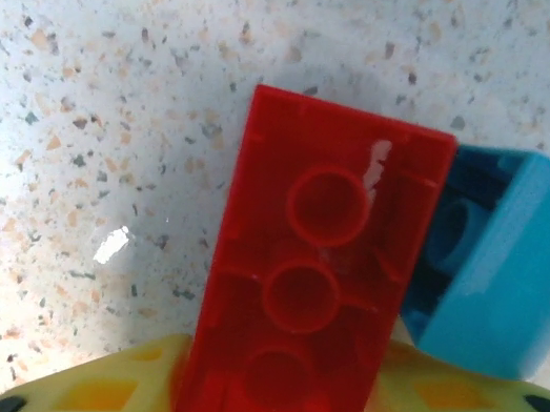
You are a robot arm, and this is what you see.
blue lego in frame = true
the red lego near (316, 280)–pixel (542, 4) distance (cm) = 6.7
